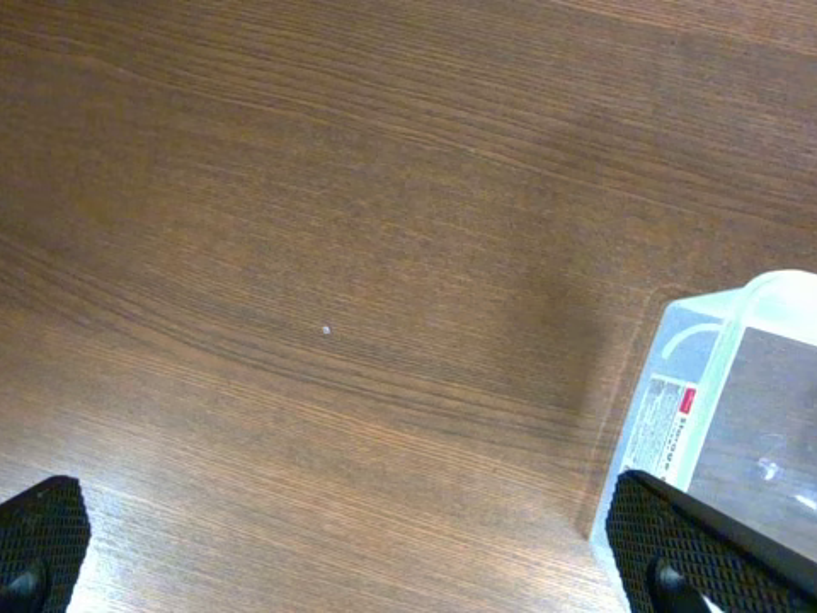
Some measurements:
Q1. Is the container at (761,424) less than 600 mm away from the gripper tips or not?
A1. Yes.

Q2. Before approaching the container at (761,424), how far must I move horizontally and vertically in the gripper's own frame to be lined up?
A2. 243 mm right; 133 mm down.

